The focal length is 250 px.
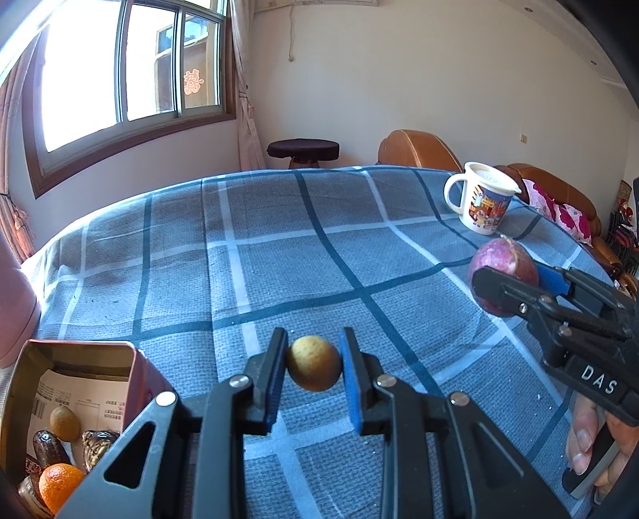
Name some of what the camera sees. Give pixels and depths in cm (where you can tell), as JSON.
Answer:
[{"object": "small round yellow-brown fruit", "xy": [314, 368], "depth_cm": 9.8}, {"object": "blue plaid tablecloth", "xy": [280, 256], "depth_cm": 25.3}, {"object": "round orange", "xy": [60, 485]}, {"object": "small yellow-green fruit", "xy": [64, 423]}]

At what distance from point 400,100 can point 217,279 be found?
2393 mm

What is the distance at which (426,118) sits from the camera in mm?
1789

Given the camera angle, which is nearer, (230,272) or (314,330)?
(314,330)

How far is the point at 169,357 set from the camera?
0.507 feet

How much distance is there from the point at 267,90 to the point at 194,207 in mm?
2340

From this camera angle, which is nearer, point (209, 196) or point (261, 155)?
point (209, 196)

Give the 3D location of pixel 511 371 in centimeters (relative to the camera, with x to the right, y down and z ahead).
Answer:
(16.5, 8.1, 14.0)

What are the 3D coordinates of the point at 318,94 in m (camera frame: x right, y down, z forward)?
(0.053, -1.676, 1.849)

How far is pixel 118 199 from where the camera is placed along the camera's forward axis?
2.908ft

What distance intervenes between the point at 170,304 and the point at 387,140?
182.5 cm

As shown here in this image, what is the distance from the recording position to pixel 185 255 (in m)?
0.237

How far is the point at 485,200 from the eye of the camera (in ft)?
0.943

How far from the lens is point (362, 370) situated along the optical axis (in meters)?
0.084

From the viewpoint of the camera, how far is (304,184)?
12.22 inches

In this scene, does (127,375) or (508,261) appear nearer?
(508,261)

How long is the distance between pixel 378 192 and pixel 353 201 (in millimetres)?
47

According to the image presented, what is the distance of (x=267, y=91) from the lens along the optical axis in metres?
1.864
